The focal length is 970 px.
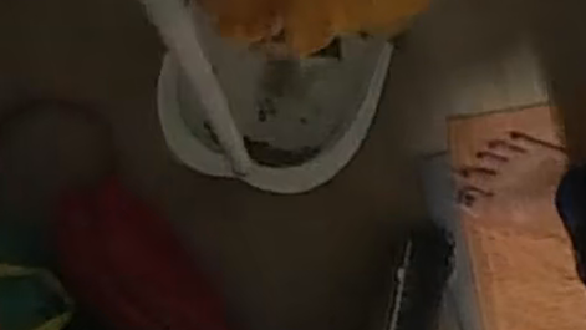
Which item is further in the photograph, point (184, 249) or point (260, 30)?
point (184, 249)

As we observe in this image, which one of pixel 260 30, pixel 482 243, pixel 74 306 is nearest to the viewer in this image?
pixel 260 30

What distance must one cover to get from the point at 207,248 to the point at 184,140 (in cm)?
13.0

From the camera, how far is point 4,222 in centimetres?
102.2

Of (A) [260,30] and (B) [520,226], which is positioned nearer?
(A) [260,30]

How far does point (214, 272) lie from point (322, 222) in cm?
14.8

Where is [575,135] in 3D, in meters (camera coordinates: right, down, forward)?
(0.345, -0.036, 1.184)

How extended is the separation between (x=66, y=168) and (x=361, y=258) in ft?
1.168

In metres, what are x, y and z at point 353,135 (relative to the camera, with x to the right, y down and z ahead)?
(0.070, -0.034, 1.116)

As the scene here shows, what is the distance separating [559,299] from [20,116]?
651 millimetres

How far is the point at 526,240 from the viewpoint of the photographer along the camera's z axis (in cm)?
113.4

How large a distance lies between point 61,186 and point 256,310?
254 millimetres

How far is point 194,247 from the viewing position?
43.04 inches

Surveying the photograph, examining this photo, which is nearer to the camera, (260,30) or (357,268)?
(260,30)

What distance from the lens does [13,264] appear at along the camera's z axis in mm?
1018

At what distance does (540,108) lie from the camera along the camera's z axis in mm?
1168

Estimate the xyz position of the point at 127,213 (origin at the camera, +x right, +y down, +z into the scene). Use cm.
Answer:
(-17.9, 5.2, 106.7)

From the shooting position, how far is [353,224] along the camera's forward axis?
1.166 metres

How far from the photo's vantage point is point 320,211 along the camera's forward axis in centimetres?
116.0

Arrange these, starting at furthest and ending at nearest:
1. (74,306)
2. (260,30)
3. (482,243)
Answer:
(482,243) → (74,306) → (260,30)

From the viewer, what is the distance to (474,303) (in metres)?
1.137

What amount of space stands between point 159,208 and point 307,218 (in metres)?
0.179

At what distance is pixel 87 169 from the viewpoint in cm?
107.1
